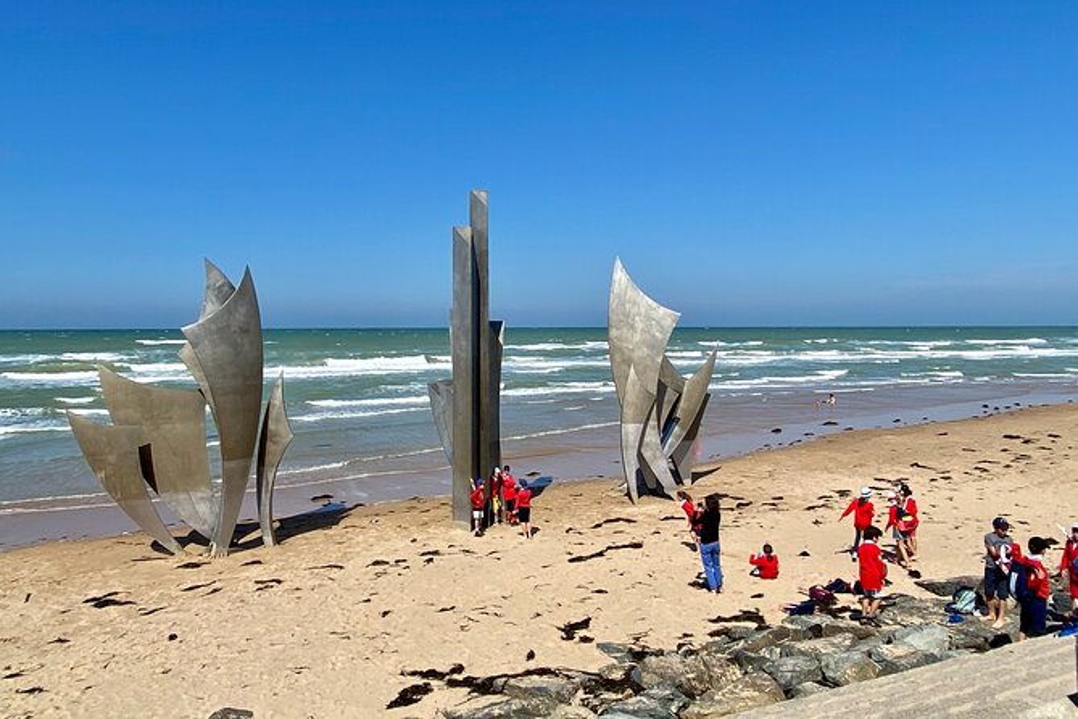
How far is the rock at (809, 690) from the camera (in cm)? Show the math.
Endpoints: (789, 695), (823, 685)
Actual size ≈ 26.6 cm
Size in the image = √((823 − 789)² + (695 − 685)²) = 35 px
Focal length ≈ 800 px
Distance = focal length × actual size ÷ size in the image = 800 × 26.6 ÷ 35 = 608.0 cm
